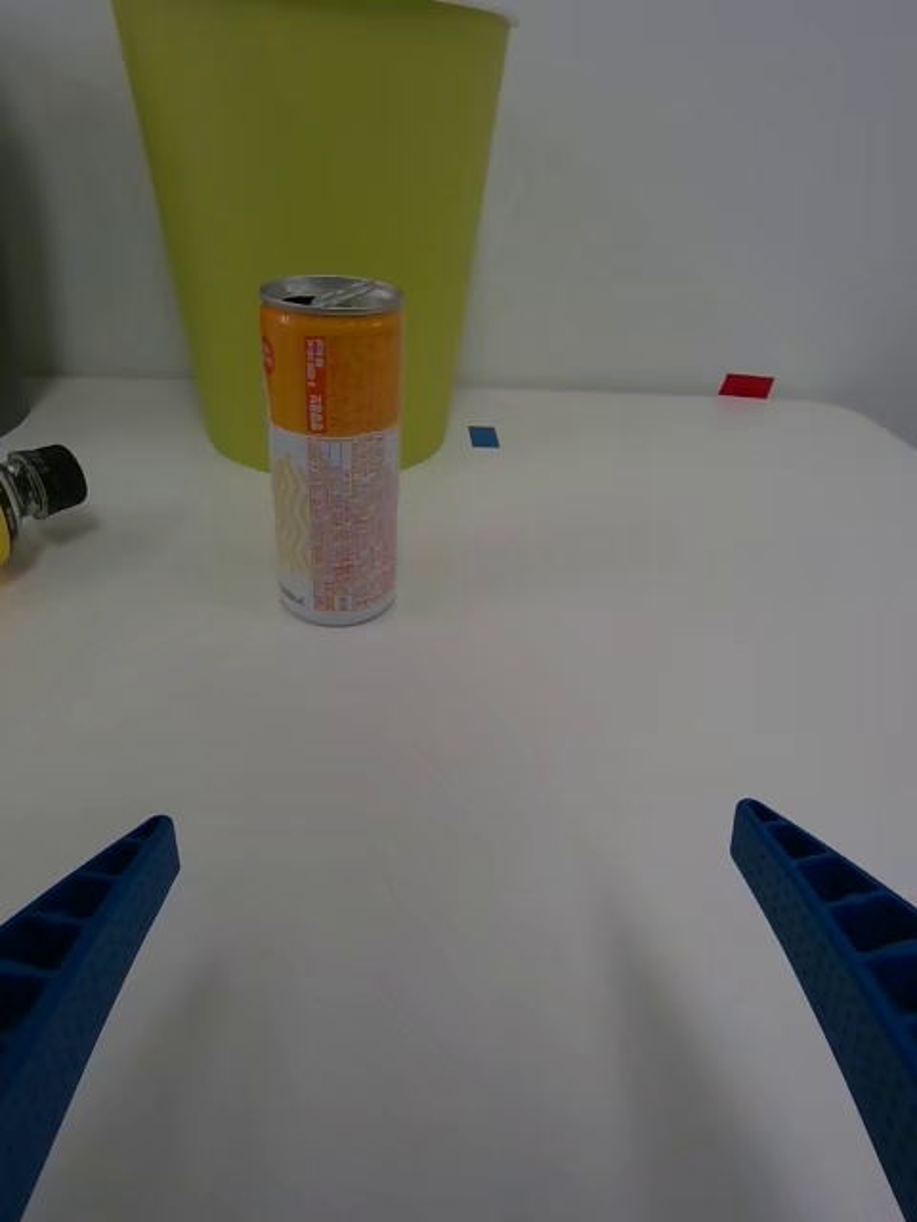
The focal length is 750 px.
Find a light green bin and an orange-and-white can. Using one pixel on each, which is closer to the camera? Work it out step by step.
Light green bin: at (314, 210), depth ≈ 35.5 cm
Orange-and-white can: at (333, 453), depth ≈ 27.7 cm
Comparison: 27.7 < 35.5
Closer: orange-and-white can
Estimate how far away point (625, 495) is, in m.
0.458
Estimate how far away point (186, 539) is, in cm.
37.9
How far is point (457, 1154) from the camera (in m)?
0.167
